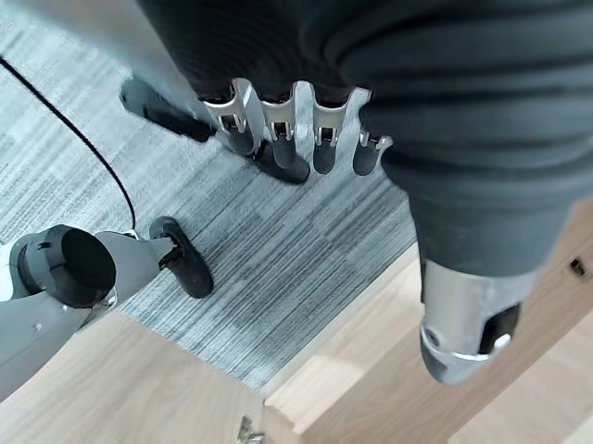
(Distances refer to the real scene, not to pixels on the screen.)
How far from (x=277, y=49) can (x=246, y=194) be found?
546 mm

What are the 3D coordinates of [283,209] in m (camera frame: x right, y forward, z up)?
(-0.041, 0.597, 0.061)

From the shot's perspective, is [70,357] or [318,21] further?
[70,357]

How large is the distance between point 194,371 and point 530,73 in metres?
0.607

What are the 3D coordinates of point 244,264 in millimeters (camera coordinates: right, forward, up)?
(-125, 610, -54)

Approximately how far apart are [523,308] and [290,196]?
49.2 cm

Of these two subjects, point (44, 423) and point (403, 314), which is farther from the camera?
point (403, 314)

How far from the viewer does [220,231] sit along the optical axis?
604mm

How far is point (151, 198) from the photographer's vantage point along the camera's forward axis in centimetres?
59.7

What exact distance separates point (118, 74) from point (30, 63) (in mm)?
181

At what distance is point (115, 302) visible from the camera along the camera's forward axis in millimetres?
359

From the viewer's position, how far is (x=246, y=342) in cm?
62.5

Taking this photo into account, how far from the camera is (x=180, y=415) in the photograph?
432mm

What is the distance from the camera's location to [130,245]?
43.5 centimetres

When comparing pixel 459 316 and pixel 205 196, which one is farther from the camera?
pixel 205 196

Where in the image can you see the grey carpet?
[277, 240]

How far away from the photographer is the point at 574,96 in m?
0.039

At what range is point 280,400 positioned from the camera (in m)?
0.564
